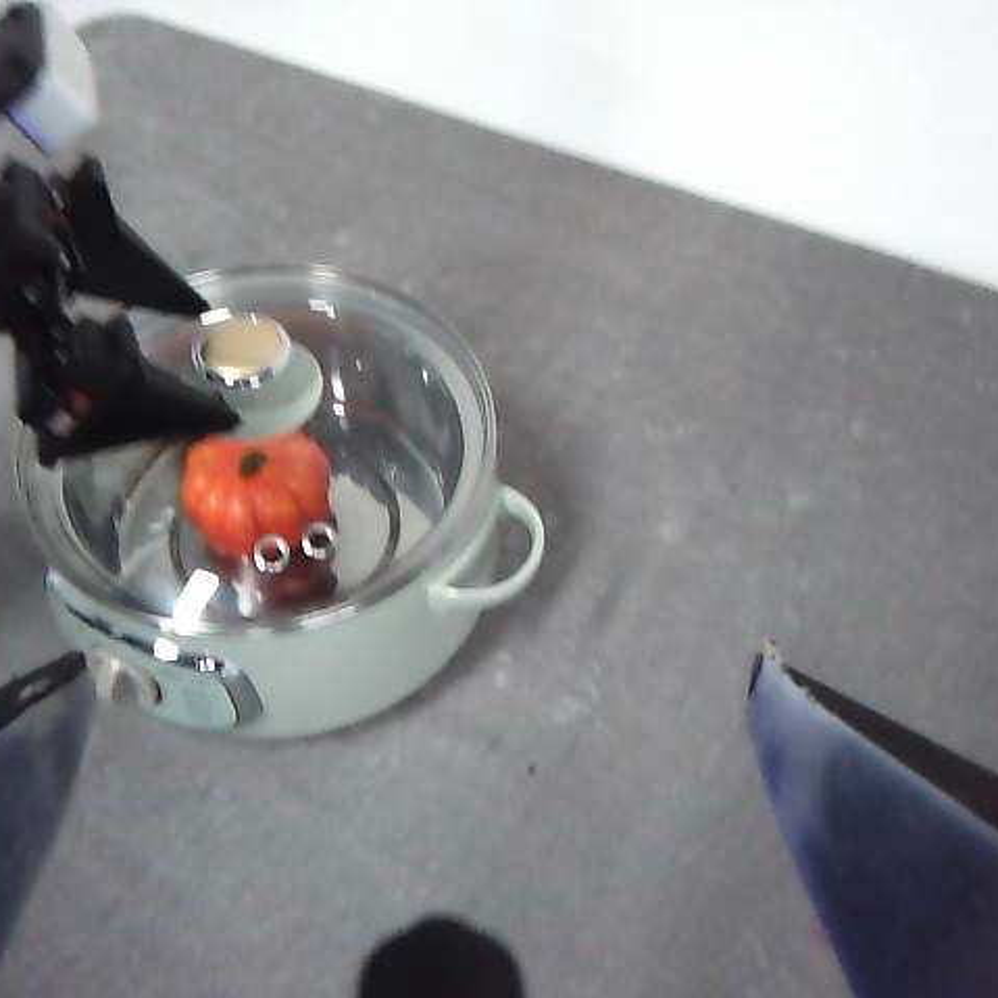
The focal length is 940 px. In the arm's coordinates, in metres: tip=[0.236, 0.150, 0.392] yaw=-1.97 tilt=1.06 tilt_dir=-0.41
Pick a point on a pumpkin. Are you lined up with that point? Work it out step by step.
Pumpkin: at (255, 482)
Spot straight below the gripper: below the picture
Offset right in the picture ≈ -0.079 m
Offset up in the picture ≈ 0.254 m
Picture right, in the arm's axes = (cos(yaw), sin(yaw)) = (cos(-1.97), sin(-1.97)) = (-0.389, -0.921)
Picture up, in the arm's axes = (-sin(yaw), cos(yaw)) = (0.921, -0.389)
Move = offset right * picture right + offset up * picture up = -0.079 * (-0.389, -0.921) + 0.254 * (0.921, -0.389) = (0.265, -0.026) m
Target = tip + move = (0.236, 0.150) + (0.265, -0.026) = (0.501, 0.124) m
Distance to move = sqrt(0.265^2 + (-0.026)^2) = 0.266 m
Lined up (within 0.02 m)? 0.266 >= 0.02, so no
